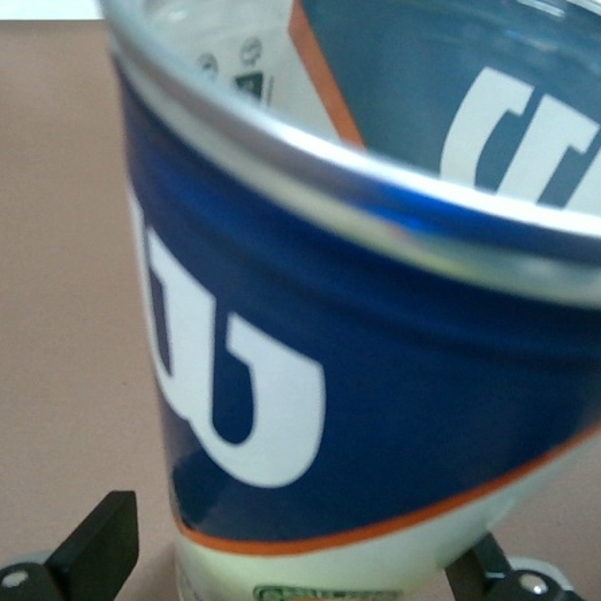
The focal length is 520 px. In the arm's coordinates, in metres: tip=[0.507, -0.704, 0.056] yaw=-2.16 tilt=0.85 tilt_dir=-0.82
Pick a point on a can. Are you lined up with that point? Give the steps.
Can: pixel (334, 365)
Going straight down, the gripper lands at: (261, 584)
Gap right in the picture: about -0.015 m, ignoring height (the point only appears right of the landing spot because of the viewpoint)
Gap up in the picture: about -0.019 m, ignoring height (the point only appears above the landing spot because of the viewpoint)
Picture right, in the arm's axes = (cos(yaw), sin(yaw)) = (cos(-2.16), sin(-2.16)) = (-0.556, -0.831)
Picture up, in the arm's axes = (-sin(yaw), cos(yaw)) = (0.831, -0.556)
Move = gap right * picture right + gap up * picture up = -0.015 * (-0.556, -0.831) + (-0.019) * (0.831, -0.556) = (-0.007, 0.023) m
New position = tip + move = (0.507, -0.704) + (-0.007, 0.023) = (0.500, -0.681) m
Length of the move = sqrt((-0.007)^2 + 0.023^2) = 0.024 m
Lined up (within 0.02 m)? 0.024 >= 0.02, so no
